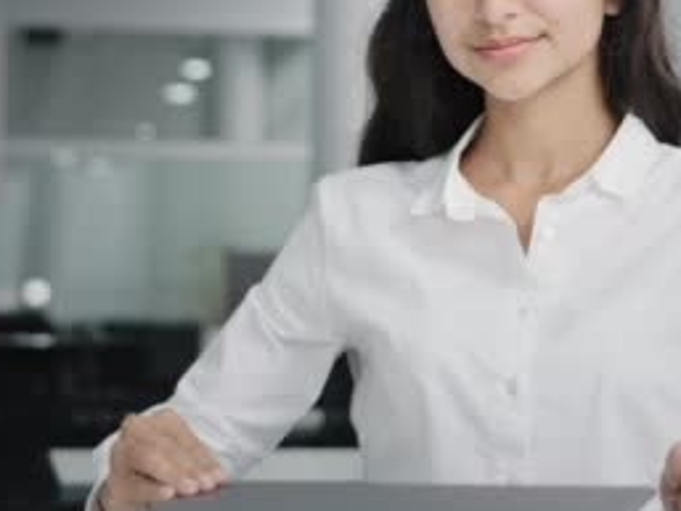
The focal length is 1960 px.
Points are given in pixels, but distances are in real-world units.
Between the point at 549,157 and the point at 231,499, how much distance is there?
0.54m

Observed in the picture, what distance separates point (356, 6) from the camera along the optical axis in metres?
8.18

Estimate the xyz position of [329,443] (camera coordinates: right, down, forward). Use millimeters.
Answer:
(-24, 433, 4521)

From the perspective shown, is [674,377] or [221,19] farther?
[221,19]

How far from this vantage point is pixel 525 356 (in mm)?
1589

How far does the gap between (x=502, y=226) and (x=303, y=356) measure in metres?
0.23

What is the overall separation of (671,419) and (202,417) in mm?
398

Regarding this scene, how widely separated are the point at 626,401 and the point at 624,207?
17 cm

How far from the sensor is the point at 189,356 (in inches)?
298

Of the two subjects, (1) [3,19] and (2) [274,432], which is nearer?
(2) [274,432]

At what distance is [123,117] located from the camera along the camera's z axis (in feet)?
38.3

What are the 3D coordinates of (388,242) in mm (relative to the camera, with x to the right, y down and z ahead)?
(41, -11, 1682)

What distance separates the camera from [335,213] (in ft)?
5.67

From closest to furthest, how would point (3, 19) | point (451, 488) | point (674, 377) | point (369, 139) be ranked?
point (451, 488)
point (674, 377)
point (369, 139)
point (3, 19)

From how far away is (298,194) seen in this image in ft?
38.9

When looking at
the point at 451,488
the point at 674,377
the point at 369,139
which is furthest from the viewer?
the point at 369,139

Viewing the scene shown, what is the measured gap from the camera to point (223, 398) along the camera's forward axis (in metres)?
1.70

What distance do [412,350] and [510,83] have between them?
0.77 feet

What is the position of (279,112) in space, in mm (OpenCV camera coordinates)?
(-368, -864, 11792)

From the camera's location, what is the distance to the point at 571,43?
63.5 inches

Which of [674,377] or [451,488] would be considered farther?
[674,377]

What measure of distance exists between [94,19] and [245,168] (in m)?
1.25

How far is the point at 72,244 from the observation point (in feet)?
37.7
